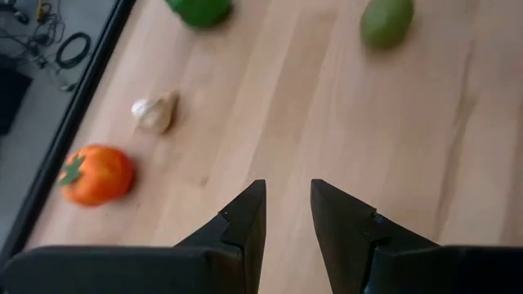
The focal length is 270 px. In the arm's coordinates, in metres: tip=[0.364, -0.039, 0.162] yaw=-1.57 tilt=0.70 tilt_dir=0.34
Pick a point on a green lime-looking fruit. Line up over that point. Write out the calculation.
Green lime-looking fruit: pixel (387, 15)
Going straight down, the gripper lands at: (321, 218)
Gap right in the picture ≈ 0.081 m
Gap up in the picture ≈ 0.189 m
Picture right, in the arm's axes = (cos(yaw), sin(yaw)) = (cos(-1.57), sin(-1.57)) = (0.001, -1.000)
Picture up, in the arm's axes = (-sin(yaw), cos(yaw)) = (1.000, 0.001)
Move = gap right × picture right + gap up × picture up = 0.081 × (0.001, -1.000) + 0.189 × (1.000, 0.001) = (0.189, -0.081) m
Goal = tip + move = (0.364, -0.039) + (0.189, -0.081) = (0.553, -0.120) m
Distance to move = √(0.189² + (-0.081)²) = 0.206 m
Lined up before the move (within 0.02 m)? 0.206 ≥ 0.02, so no
